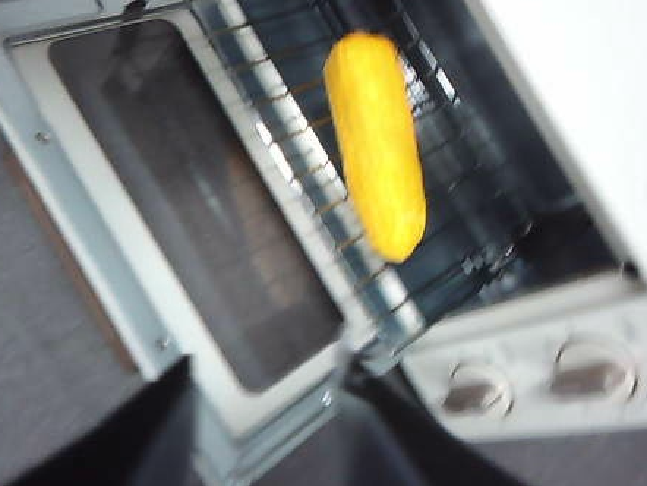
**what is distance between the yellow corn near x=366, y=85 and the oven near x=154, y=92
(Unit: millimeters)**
142 millimeters.

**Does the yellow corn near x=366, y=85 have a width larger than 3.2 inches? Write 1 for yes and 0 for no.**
0

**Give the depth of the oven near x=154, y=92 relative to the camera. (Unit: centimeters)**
42.3 centimeters.

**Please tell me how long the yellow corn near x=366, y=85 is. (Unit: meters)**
0.130 meters.

